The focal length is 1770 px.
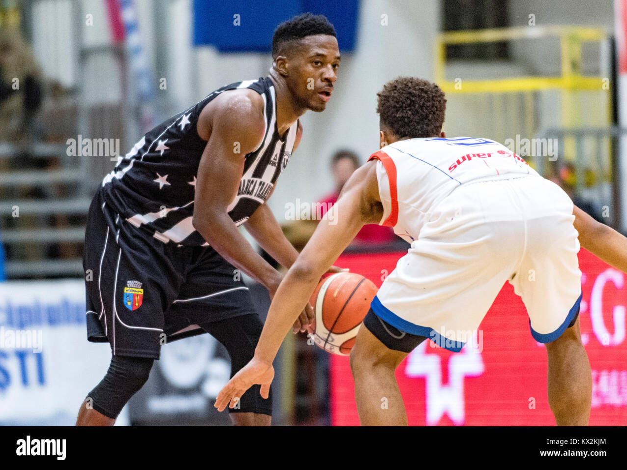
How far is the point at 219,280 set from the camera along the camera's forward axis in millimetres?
8062

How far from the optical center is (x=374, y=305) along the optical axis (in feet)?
22.2

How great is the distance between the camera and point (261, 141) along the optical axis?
756 cm

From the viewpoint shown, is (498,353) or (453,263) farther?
(498,353)

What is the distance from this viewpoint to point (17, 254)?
19.8m

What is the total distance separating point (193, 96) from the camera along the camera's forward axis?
2017 cm

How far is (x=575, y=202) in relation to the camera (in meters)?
13.4

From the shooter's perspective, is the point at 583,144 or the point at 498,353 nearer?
the point at 498,353

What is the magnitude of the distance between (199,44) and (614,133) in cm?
458

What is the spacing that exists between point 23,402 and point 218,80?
743 cm

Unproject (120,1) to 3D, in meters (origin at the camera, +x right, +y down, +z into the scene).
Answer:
(-2.14, -2.58, 19.54)

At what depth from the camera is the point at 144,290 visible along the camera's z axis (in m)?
7.55

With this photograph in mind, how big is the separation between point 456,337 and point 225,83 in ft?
41.9

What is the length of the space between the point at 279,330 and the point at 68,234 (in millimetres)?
13015

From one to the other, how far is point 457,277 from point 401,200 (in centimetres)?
44

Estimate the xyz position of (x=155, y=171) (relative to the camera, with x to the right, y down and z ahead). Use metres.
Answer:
(-0.69, -0.28, 7.78)

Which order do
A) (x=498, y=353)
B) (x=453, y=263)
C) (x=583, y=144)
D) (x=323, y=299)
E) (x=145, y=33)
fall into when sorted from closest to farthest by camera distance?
(x=453, y=263) < (x=323, y=299) < (x=498, y=353) < (x=583, y=144) < (x=145, y=33)

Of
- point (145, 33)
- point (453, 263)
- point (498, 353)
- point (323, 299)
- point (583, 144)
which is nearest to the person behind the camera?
point (453, 263)

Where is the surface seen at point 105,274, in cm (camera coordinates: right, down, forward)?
(-90, 17, 764)

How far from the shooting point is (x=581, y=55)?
2083 cm

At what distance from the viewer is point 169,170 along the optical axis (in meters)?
7.73

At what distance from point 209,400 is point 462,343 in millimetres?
6374
